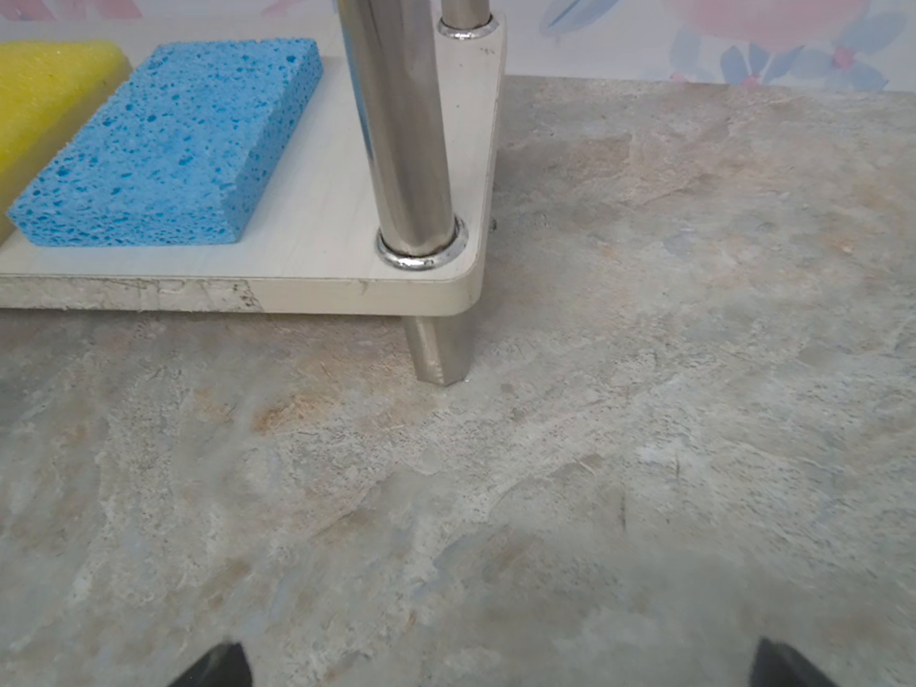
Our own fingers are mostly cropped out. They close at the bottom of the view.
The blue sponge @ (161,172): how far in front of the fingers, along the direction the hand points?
13.4cm
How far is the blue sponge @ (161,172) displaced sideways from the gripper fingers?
11.5cm to the left
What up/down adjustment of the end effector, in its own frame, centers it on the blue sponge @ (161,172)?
6.1cm up
